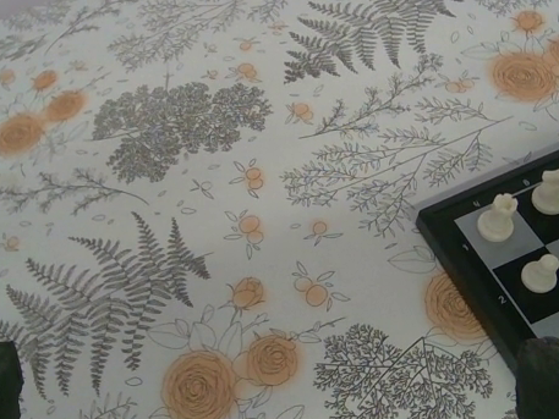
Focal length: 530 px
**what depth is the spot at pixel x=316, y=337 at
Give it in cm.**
28.7 cm

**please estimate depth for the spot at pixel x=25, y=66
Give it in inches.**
16.6 in

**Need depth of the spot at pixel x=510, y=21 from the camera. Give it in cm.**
38.7 cm

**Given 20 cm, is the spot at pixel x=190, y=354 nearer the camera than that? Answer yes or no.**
no

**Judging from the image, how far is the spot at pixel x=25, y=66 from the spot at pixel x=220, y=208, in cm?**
22.7 cm

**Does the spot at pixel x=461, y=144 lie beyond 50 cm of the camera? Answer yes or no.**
no

